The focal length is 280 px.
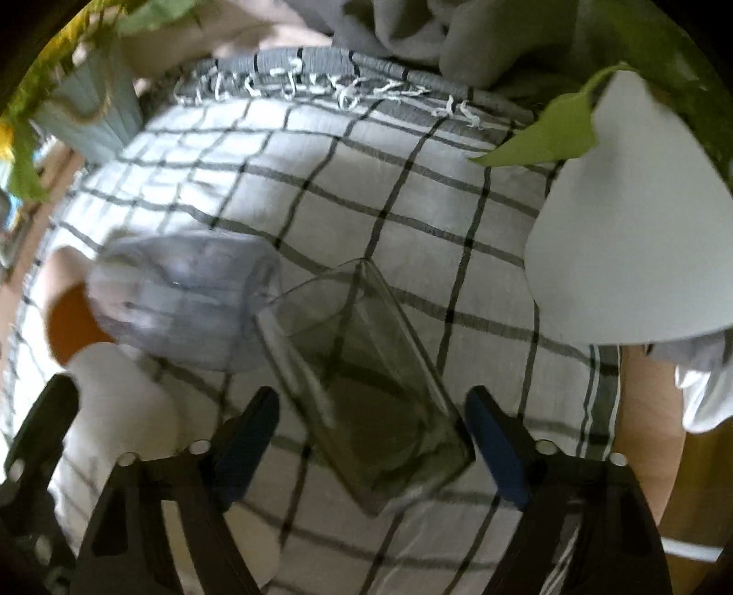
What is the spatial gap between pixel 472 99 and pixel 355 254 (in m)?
0.188

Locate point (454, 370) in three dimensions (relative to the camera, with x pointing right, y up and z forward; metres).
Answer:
(0.049, -0.033, 0.157)

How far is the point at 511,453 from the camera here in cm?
7.0

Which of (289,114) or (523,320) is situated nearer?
(523,320)

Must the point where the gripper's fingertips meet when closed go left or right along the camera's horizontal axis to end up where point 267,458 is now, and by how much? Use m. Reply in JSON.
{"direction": "left", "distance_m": 0.060}

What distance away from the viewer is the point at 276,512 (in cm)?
13.1

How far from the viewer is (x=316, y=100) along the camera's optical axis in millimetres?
214

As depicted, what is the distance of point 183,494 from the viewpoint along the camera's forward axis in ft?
0.178

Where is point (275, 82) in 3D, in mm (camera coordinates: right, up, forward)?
(-100, 246, 210)

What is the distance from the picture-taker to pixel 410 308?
0.547 feet

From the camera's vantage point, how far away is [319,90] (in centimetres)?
21.4

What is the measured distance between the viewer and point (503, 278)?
174 millimetres

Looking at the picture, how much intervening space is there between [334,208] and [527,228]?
0.480 feet

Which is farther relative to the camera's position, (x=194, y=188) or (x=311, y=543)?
(x=194, y=188)

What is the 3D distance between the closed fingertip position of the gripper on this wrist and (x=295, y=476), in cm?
7.2

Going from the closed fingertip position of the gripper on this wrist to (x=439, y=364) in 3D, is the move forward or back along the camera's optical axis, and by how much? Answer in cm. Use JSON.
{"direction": "forward", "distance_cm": 2.9}

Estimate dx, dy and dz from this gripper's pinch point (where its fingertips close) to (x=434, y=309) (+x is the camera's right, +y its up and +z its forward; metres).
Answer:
(0.037, 0.039, 0.038)

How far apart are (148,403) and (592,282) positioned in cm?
27.5

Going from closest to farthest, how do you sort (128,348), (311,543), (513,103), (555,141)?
(555,141), (311,543), (128,348), (513,103)

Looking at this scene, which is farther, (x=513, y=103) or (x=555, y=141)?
(x=513, y=103)

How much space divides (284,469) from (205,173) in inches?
9.41

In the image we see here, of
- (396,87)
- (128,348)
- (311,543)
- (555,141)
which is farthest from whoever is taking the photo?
(396,87)

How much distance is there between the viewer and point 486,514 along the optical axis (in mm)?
131

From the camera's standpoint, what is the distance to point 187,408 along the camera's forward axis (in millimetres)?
145

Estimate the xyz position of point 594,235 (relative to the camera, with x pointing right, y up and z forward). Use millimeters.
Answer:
(104, 36, 95)

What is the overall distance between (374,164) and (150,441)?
0.260 m

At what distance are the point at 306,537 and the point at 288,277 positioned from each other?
16.3 centimetres
